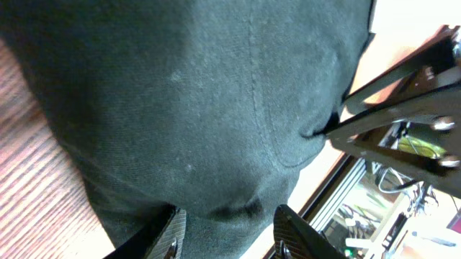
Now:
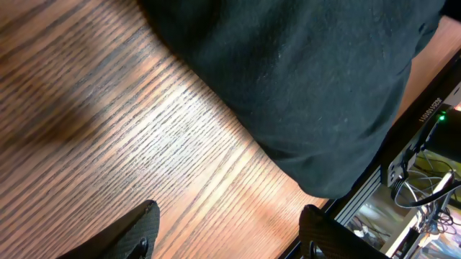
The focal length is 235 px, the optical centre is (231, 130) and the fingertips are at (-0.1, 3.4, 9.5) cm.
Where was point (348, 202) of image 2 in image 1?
[333, 193]
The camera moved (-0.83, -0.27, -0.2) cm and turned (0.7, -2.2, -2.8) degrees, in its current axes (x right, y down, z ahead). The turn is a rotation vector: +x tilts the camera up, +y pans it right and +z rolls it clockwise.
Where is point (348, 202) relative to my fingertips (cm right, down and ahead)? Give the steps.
Same point in image 1: (333, 193)
Lens distortion: small
Without the rotation = (333, 193) rotated by (-0.7, 2.2, 2.8) degrees = (341, 202)
Parallax in x = 341 - 348 = -7 px, too small to triangulate
Depth: about 30.5 cm
Right of the camera: about 15.4 cm
Down from the camera: about 9.5 cm
Offset = (right, down, depth) - fingertips = (15.4, 9.5, 30.5) - (-0.1, 3.4, 9.5) = (15.5, 6.1, 21.0) cm
Would the fingertips close on that exact spot? no
